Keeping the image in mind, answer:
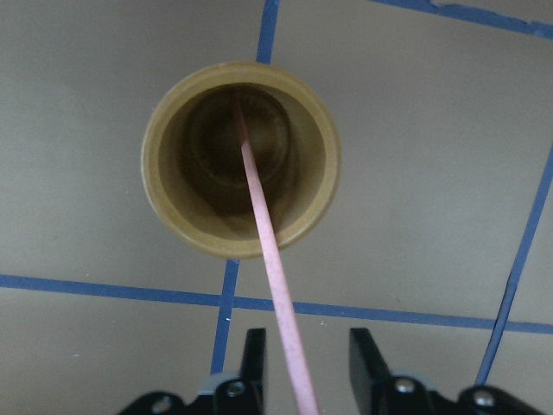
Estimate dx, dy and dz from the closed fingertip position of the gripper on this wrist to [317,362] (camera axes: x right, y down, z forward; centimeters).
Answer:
(2.2, 7.4, 18.1)

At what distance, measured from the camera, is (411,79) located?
0.940 ft

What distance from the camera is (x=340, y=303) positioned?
0.329 meters

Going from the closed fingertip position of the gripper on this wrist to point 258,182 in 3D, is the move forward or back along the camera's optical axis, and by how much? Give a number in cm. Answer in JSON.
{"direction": "forward", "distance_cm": 3.7}

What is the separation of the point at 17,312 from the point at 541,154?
420 mm

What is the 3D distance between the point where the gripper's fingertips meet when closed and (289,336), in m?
0.029

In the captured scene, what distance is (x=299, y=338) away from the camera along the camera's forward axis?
136 mm

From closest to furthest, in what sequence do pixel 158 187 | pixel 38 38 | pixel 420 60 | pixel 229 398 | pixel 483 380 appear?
1. pixel 229 398
2. pixel 158 187
3. pixel 38 38
4. pixel 420 60
5. pixel 483 380

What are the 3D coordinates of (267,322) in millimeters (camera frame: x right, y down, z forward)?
(-9, 94, 327)

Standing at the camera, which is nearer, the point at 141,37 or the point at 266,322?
the point at 141,37

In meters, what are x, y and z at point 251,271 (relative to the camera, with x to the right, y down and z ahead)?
(-0.021, 0.049, 0.314)

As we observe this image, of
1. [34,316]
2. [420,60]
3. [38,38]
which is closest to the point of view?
[38,38]

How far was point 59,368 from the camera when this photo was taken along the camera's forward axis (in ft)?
1.045

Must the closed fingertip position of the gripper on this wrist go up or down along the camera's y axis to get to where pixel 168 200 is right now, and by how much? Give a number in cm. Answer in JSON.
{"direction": "up", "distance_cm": 6.1}

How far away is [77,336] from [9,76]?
194 millimetres

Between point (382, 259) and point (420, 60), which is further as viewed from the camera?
point (382, 259)

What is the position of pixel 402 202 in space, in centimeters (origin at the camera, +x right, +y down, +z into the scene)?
(9.6, -0.4, 31.1)

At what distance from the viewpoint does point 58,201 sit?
28.4 centimetres

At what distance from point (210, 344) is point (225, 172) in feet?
0.477

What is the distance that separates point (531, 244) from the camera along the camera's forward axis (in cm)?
33.3

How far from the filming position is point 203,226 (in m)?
0.183

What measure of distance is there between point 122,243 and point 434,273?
24.7 cm

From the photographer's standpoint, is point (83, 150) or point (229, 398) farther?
point (83, 150)

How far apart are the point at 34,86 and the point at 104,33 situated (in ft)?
0.191

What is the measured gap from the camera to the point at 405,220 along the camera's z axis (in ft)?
1.034

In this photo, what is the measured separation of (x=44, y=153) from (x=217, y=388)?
0.766ft

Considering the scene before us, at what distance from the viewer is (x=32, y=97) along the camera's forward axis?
0.264 metres
